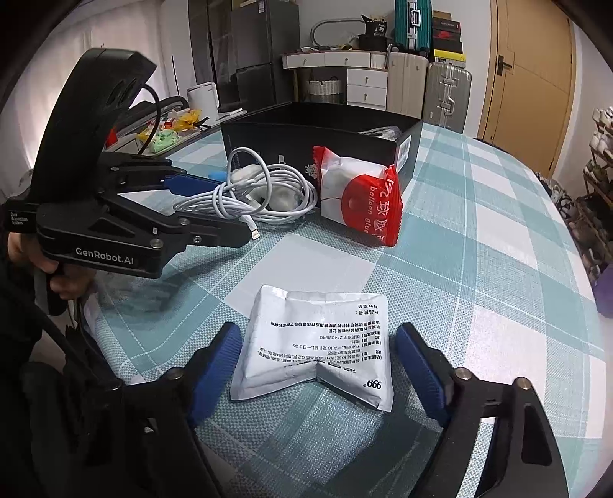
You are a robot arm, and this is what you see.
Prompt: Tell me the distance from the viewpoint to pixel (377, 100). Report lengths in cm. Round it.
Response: about 155 centimetres

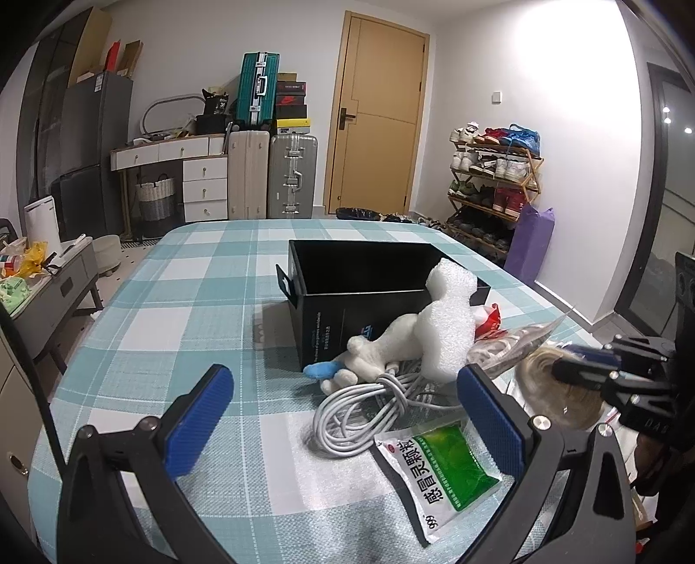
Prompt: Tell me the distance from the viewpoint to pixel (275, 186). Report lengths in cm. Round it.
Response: about 181 centimetres

